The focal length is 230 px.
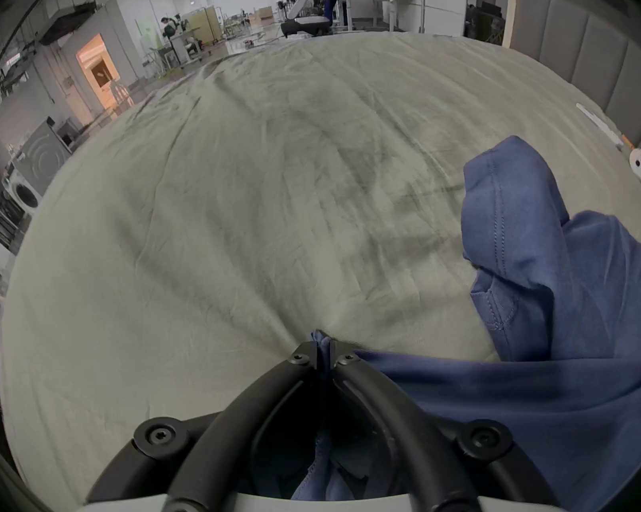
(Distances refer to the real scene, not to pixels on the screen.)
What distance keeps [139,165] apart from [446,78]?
1.402ft

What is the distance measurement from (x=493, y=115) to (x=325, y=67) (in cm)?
24.4

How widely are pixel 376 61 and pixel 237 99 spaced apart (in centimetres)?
22.6

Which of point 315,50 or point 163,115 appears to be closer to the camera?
point 163,115

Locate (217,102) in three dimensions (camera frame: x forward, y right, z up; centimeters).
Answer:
(24.7, -14.4, 21.2)

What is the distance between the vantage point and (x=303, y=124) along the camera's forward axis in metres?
0.183

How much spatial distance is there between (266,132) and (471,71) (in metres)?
0.373

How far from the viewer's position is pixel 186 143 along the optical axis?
20.3 cm

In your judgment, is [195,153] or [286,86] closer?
[195,153]

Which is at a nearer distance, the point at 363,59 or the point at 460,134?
the point at 460,134

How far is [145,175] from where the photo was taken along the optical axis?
0.627ft

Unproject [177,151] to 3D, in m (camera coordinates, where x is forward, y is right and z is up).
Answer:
(0.199, -0.157, 0.113)

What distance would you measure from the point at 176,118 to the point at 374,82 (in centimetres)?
28.4

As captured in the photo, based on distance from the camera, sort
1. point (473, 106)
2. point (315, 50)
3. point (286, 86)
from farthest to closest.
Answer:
point (315, 50) > point (286, 86) > point (473, 106)

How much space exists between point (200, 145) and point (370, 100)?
18.3 cm

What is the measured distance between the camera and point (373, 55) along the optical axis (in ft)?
0.927

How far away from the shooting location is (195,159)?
18.3cm

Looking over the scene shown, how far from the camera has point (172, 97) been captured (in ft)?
1.085

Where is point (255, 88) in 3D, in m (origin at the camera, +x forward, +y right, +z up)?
(0.250, -0.092, 0.232)

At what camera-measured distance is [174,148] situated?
0.203 meters

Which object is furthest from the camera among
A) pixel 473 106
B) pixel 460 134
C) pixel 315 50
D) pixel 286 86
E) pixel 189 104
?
pixel 315 50

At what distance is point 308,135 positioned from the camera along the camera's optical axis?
174mm

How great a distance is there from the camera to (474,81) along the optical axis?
0.220 meters
